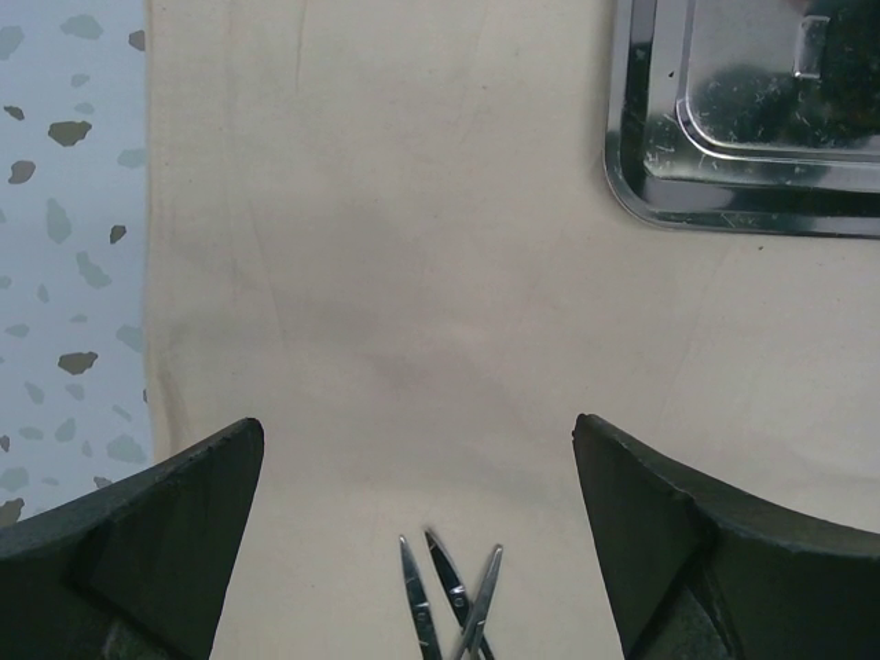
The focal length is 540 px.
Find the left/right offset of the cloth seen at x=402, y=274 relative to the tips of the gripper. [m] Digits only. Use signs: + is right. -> -0.013
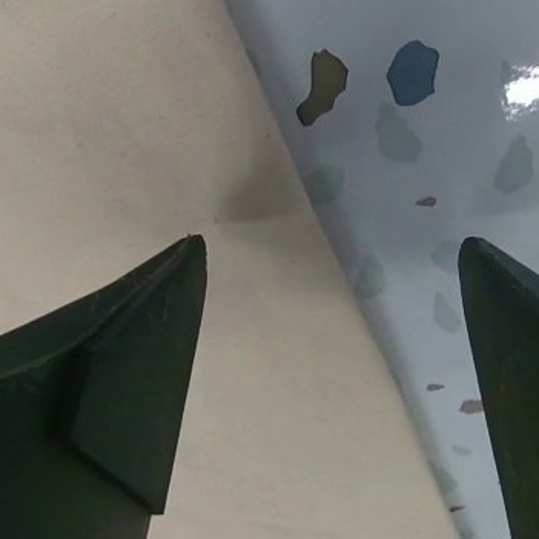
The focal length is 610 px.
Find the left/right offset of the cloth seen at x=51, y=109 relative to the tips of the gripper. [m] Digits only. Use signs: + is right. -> -0.071
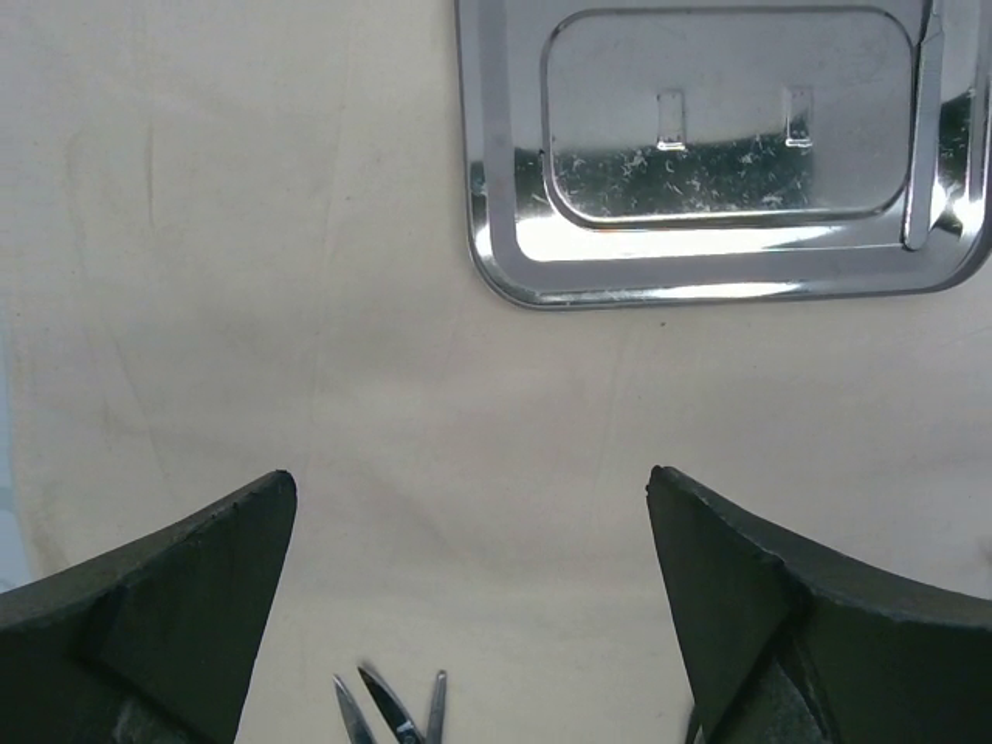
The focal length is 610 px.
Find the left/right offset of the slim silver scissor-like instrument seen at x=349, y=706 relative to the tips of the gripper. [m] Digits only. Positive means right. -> -0.068
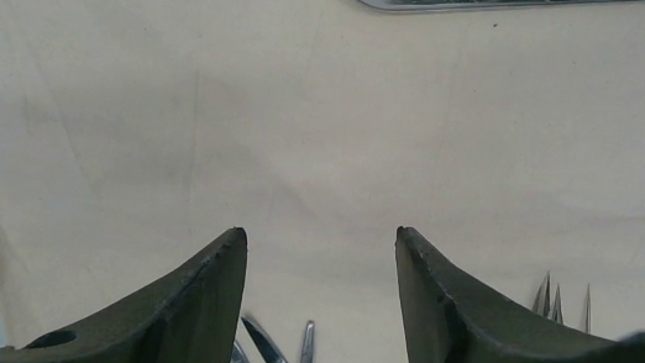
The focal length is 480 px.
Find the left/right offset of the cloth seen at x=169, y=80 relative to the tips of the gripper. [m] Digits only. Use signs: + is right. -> -0.085
